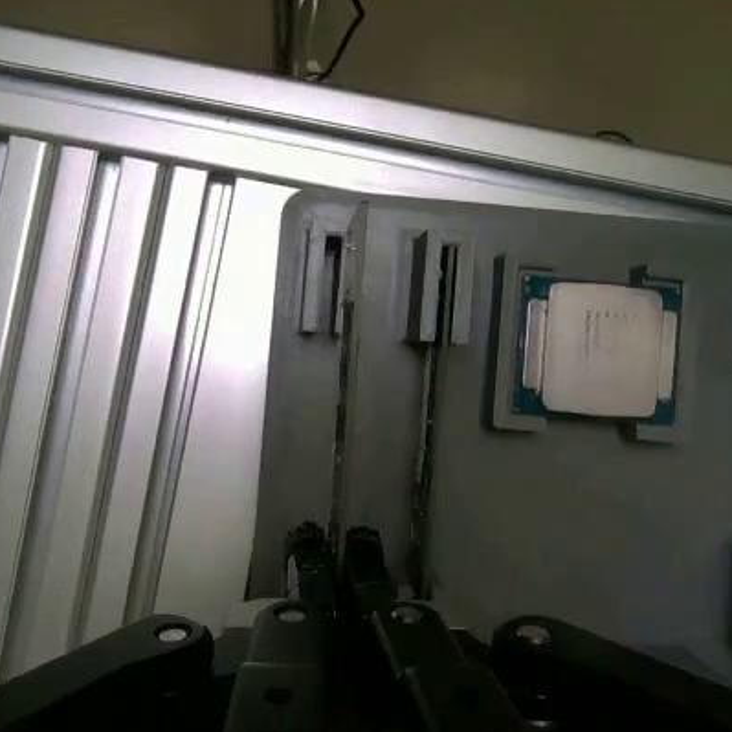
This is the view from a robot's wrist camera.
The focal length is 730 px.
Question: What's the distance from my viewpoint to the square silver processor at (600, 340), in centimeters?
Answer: approximately 23.0 cm

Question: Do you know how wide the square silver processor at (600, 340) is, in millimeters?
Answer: approximately 49 mm

